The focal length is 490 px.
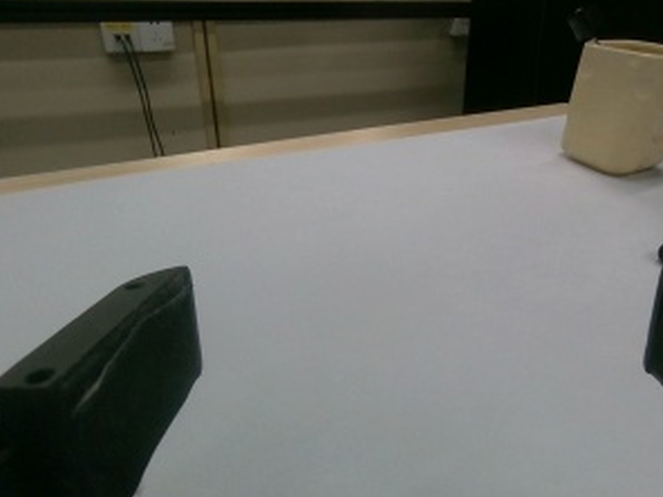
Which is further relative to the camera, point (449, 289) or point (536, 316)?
point (449, 289)

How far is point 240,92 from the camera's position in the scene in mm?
1534

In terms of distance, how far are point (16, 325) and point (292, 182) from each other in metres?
0.22

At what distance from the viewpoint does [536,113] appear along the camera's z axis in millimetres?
688

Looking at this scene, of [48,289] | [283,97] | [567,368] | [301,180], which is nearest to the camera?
[567,368]

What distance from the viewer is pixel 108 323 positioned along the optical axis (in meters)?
0.07

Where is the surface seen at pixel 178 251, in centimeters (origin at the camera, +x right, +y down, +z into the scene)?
(-9.7, 0.2, 32.0)

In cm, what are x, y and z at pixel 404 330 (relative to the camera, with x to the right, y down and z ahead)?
(3.9, 4.3, 25.3)

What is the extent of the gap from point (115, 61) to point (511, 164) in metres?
1.21

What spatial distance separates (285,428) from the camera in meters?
0.20

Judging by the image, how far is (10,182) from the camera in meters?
0.47

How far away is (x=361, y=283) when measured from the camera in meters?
0.29

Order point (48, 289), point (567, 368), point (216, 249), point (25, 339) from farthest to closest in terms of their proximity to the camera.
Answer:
point (216, 249) > point (48, 289) > point (25, 339) > point (567, 368)

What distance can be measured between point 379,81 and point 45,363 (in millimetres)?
1775

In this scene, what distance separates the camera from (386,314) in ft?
0.87

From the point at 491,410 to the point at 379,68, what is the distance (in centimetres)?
164.9

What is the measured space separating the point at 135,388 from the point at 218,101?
154.2 centimetres

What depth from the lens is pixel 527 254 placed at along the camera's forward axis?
0.32 m

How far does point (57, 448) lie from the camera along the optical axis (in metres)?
0.06

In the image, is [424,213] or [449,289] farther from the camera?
[424,213]

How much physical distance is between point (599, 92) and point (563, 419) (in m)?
0.34

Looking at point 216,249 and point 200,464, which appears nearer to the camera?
point 200,464

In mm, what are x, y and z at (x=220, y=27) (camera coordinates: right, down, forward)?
(-311, -627, 1416)
